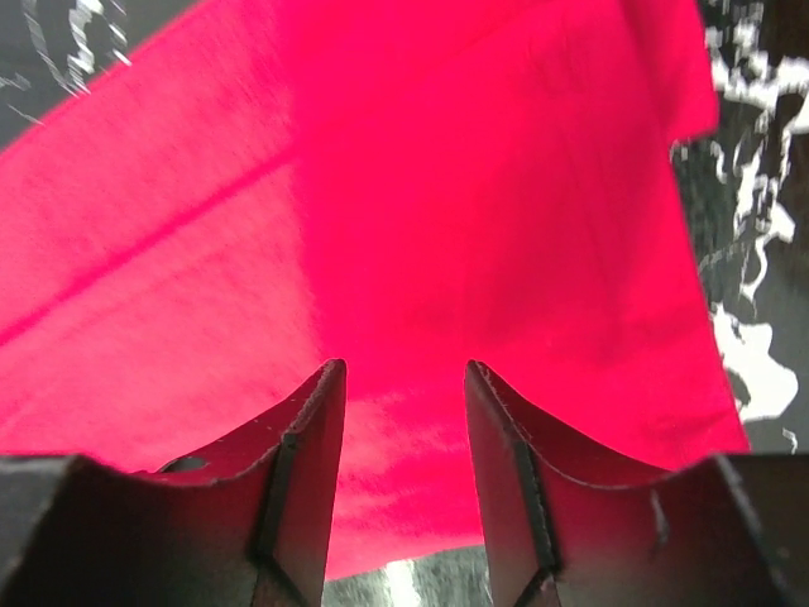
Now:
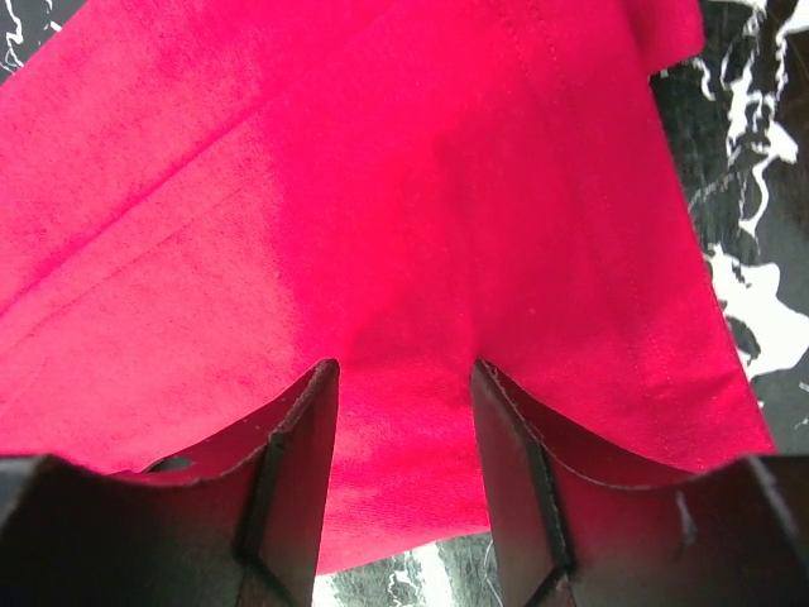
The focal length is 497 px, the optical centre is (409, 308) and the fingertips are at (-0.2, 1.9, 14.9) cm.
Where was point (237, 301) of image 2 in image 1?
[271, 318]
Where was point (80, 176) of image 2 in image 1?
[129, 193]
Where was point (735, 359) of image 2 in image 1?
[729, 400]
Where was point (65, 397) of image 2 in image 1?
[91, 399]
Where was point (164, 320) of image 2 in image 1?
[199, 331]
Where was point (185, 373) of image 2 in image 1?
[214, 382]
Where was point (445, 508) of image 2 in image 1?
[457, 519]
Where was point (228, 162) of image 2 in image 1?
[275, 189]
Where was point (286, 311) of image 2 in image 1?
[317, 329]
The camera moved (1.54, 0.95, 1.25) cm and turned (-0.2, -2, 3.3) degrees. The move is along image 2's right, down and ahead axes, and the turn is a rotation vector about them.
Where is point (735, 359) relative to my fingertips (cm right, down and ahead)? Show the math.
Same point in image 1: (729, 400)
Lens distortion: small
With the camera's turn undone = (729, 400) rotated by (0.2, 2, -3.3) degrees = (759, 381)
Shift in x = 759 − 735 = 24 px
Pixels from centre = 759 − 409 = 350 px
Depth = (focal length × move right − pixels from centre × move ahead) / shift = (497 × 1.54 − 350 × 1.25) / 24 = (765.38 − 437.5) / 24 = 327.88 / 24 = 13.7 cm
Right of the camera = (x − centre x) × depth / focal length = (735 − 409) × 13.7 / 497 = 9.0 cm
Down from the camera = (y − centre y) × depth / focal length = (359 − 308) × 13.7 / 497 = 1.4 cm
Offset = (right, down, depth) − fingertips = (9.0, 1.4, 13.7) − (-0.2, 1.9, 14.9) = (9.2, -0.5, -1.2) cm
If I closed now, would that point be between the fingertips? no
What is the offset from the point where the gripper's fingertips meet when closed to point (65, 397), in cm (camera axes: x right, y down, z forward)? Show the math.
Same point in image 1: (91, 399)
Lens distortion: small
With the camera's turn undone = (91, 399) rotated by (0.2, 2, -3.3) degrees = (121, 413)
Shift in x = 121 − 65 = 56 px
Pixels from centre = 121 − 409 = -288 px
Depth = (focal length × move right − pixels from centre × move ahead) / shift = (497 × 1.54 − (-288) × 1.25) / 56 = (765.38 − (-360)) / 56 = 1125.38 / 56 = 20.1 cm
Right of the camera ≈ -14.2 cm
Down from the camera ≈ 3.6 cm
Offset = (right, down, depth) − fingertips = (-14.2, 3.6, 20.1) − (-0.2, 1.9, 14.9) = (-14.0, 1.7, 5.2) cm
If I closed now, would that point be between the fingertips? no
